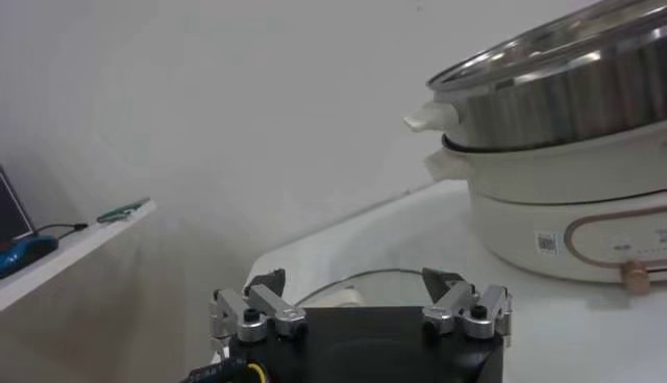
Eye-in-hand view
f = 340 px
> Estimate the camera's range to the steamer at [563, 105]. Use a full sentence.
From the viewpoint of this photo, the steamer at [563, 105] is 25.5cm away.
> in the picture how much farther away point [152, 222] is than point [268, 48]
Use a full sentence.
The depth offset of point [152, 222] relative to point [268, 48] is 10.3cm.
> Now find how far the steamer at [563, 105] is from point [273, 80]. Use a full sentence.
The estimated distance from the steamer at [563, 105] to point [273, 80] is 51.3cm.
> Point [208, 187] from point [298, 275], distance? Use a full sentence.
The distance separating point [208, 187] and point [298, 275] is roughly 28.6cm.
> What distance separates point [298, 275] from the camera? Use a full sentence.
Relative to the camera, point [298, 275] sits at a depth of 57.9cm.
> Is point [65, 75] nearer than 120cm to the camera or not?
Yep.
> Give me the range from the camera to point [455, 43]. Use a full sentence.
Seen from the camera, point [455, 43] lies at a depth of 63.1cm.
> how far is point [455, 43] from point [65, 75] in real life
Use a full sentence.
A string stretched from point [65, 75] to point [455, 43] would measure 73.9cm.
